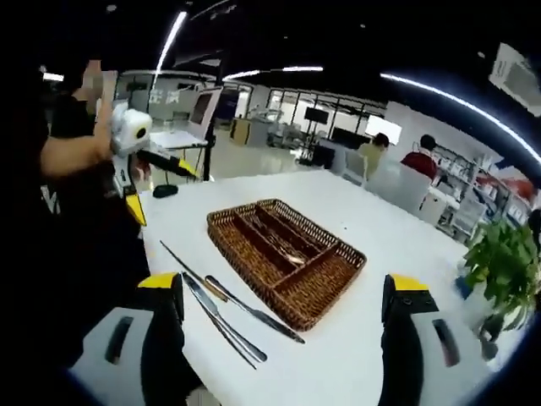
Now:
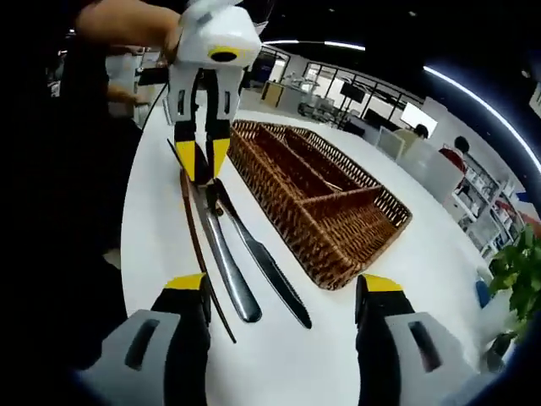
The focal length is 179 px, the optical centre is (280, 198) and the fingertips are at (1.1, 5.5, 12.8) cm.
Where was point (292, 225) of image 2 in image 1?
[271, 298]
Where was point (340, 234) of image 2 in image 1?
[307, 293]
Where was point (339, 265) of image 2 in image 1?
[301, 320]
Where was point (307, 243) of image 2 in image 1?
[281, 308]
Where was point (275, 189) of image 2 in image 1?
[255, 277]
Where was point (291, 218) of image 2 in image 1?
[269, 295]
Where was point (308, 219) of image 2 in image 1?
[278, 298]
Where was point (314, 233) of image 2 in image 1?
[283, 304]
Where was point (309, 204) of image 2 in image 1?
[279, 284]
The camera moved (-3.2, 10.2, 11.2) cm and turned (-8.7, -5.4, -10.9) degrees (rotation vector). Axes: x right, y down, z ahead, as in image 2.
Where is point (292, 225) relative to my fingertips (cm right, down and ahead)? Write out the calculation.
Match in image 1: (271, 298)
Lens distortion: too large to triangulate
Depth: about 19.6 cm
Right of the camera = (x - centre x) * depth / focal length = (292 - 280) * 19.6 / 179 = 1.3 cm
Down from the camera = (y - centre y) * depth / focal length = (225 - 198) * 19.6 / 179 = 3.0 cm
From the fingertips = (right, down, depth) - fingertips = (1.3, 3.0, 19.6) - (1.1, 5.5, 12.8) = (0.2, -2.5, 6.8) cm
Is that point where the fingertips would close? no
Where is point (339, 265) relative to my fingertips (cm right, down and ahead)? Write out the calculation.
Match in image 1: (301, 320)
Lens distortion: too large to triangulate
Depth: about 15.1 cm
Right of the camera: about 5.5 cm
Down from the camera: about 6.2 cm
From the fingertips = (right, down, depth) - fingertips = (5.5, 6.2, 15.1) - (1.1, 5.5, 12.8) = (4.4, 0.7, 2.3) cm
Is that point where the fingertips would close? no
